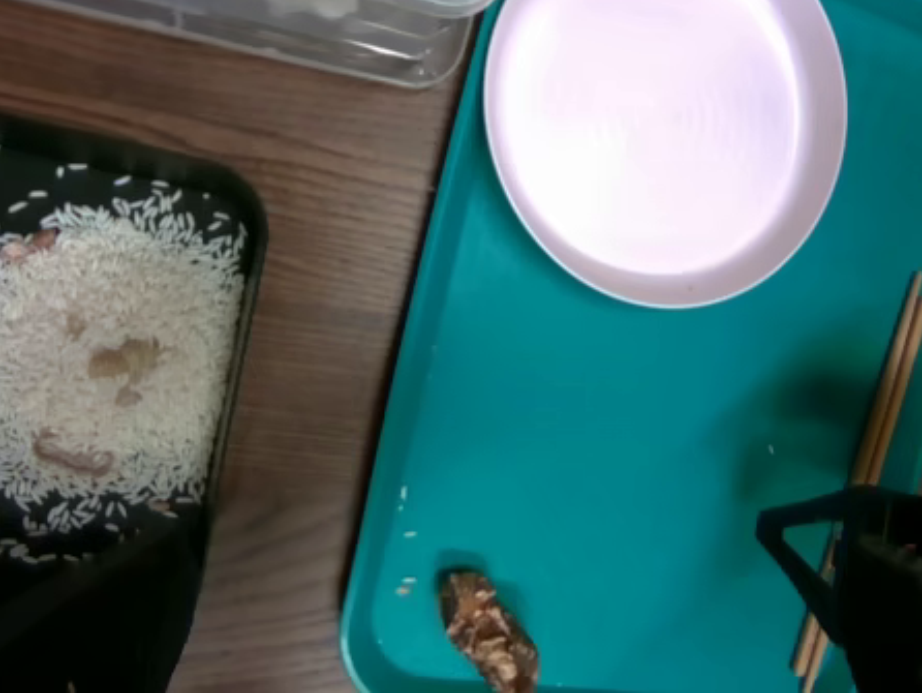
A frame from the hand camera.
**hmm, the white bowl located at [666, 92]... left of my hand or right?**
right

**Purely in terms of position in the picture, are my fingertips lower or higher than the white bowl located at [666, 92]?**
lower

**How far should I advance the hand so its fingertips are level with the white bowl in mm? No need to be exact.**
272

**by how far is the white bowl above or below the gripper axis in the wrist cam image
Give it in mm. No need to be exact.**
up: 29

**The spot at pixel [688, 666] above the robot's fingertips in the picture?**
no

